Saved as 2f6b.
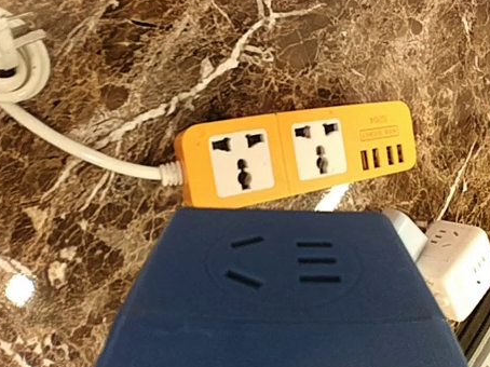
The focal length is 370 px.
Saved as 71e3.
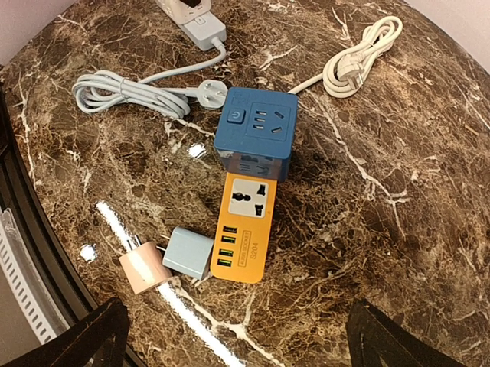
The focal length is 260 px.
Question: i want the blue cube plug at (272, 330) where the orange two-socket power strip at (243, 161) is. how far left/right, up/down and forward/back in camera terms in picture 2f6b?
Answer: 15 mm left, 39 mm up and 149 mm forward

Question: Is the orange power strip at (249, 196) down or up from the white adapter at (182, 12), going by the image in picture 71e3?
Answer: Down

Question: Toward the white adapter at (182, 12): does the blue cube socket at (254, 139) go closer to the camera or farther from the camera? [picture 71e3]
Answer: Farther

